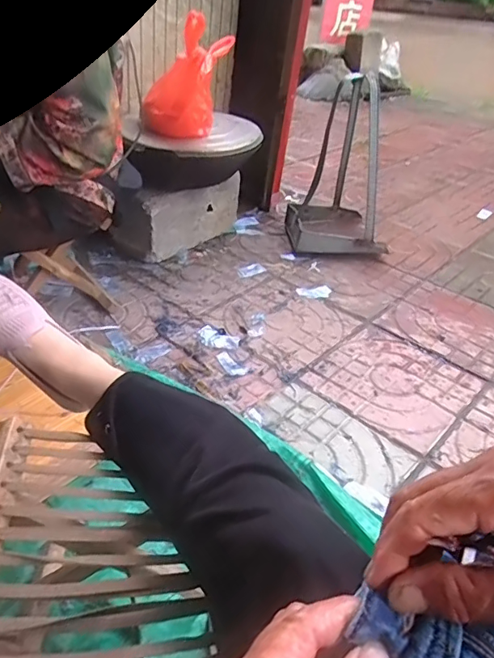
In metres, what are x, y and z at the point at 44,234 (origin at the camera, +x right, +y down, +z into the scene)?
(-0.372, -0.173, 0.902)

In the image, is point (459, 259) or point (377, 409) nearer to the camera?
point (377, 409)

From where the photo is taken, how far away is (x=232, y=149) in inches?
47.90

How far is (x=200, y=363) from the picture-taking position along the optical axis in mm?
1060

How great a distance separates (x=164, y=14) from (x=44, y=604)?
140.7 cm

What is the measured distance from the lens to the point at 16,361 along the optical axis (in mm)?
573

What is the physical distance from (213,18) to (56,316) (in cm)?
98.6

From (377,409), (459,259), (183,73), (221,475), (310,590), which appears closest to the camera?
(310,590)

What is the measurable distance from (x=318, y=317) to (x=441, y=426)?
1.342 ft

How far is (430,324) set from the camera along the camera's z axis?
1.261 metres

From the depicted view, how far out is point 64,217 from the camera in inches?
35.92

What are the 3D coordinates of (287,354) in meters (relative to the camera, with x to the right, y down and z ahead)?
(0.091, 0.058, 1.120)

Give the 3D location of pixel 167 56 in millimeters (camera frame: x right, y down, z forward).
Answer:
(-220, -755, 1374)

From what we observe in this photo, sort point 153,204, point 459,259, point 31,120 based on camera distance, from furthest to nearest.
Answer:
point 459,259 > point 153,204 > point 31,120

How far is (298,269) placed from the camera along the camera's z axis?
57.81 inches

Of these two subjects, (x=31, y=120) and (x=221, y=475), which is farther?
(x=31, y=120)

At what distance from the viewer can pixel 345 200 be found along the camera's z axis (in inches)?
74.74

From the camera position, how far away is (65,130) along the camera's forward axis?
74.5cm

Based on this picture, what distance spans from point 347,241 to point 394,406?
62.0cm

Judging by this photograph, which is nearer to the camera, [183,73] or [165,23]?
[183,73]

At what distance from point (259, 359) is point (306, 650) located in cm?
90.6

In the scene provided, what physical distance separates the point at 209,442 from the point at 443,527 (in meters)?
0.251

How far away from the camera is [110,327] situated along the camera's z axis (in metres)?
1.135
